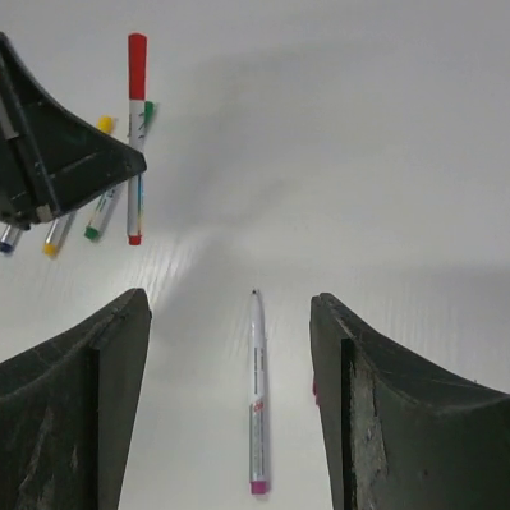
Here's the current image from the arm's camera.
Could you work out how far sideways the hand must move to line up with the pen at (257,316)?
Roughly 0.4 inches to the right for the pen at (257,316).

